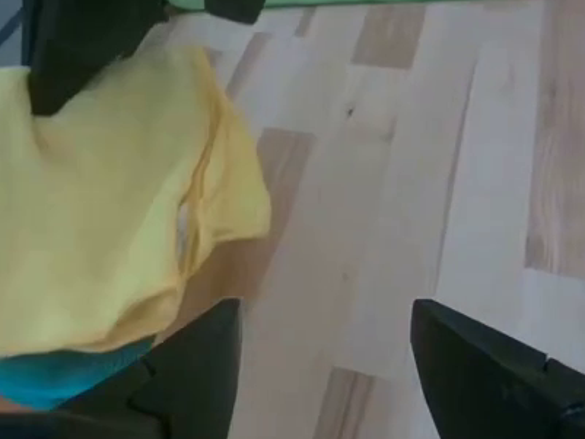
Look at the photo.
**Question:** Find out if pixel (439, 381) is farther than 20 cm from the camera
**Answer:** no

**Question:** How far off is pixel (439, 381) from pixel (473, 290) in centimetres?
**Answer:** They're about 18.3 cm apart.

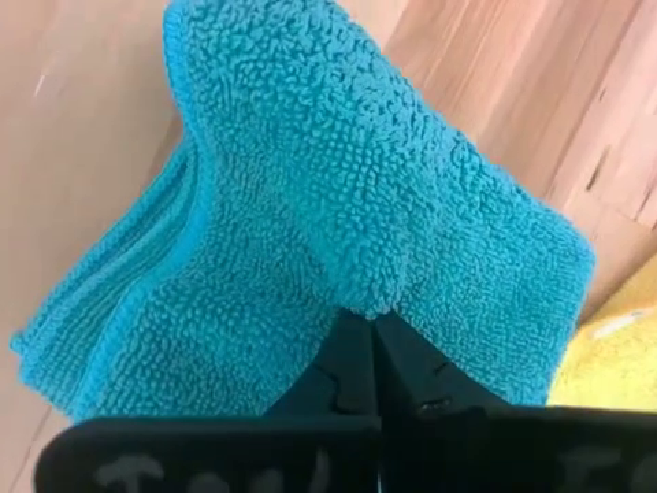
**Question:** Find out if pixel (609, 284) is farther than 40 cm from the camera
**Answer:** no

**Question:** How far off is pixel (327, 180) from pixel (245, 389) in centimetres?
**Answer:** They're about 5.8 cm apart.

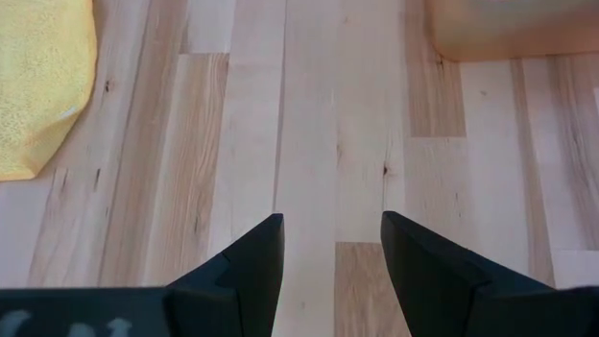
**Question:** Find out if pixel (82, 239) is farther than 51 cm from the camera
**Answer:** no

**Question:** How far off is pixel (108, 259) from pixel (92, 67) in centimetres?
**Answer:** They're about 16.2 cm apart.

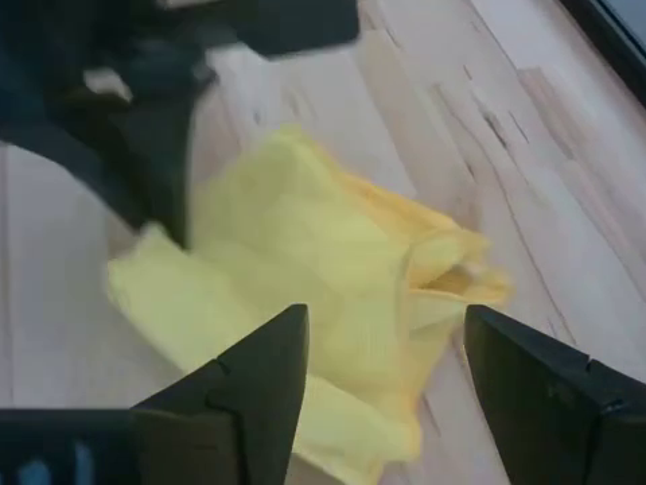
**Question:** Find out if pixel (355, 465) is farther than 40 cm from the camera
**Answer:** no

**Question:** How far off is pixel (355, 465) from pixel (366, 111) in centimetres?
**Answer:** They're about 21.8 cm apart.

